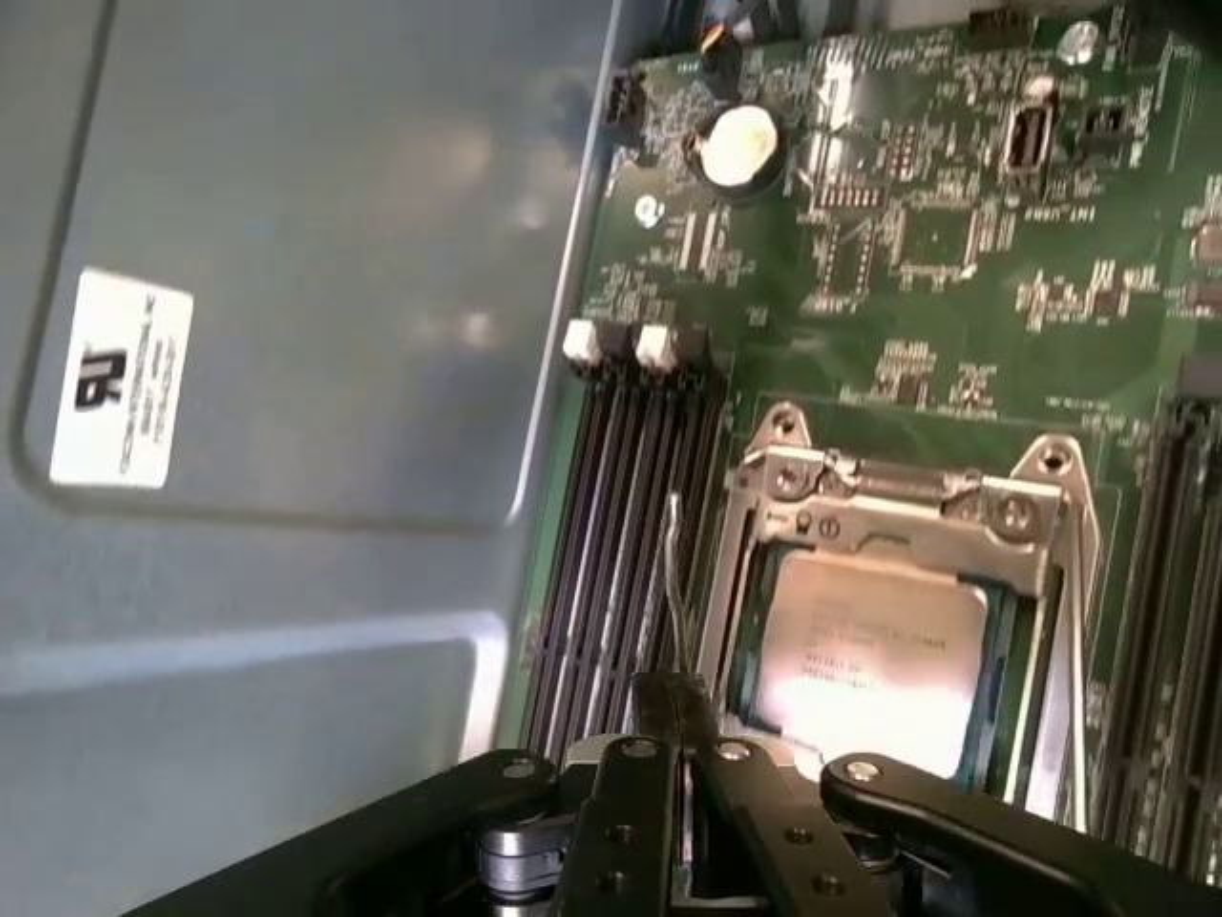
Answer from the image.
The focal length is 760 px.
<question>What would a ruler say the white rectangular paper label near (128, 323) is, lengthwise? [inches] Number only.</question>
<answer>1.2</answer>
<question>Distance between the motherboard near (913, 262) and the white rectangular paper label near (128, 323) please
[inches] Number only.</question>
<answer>5.9</answer>
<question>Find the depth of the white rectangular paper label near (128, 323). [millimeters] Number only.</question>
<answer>109</answer>
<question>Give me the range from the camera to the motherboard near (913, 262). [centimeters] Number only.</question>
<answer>16.6</answer>
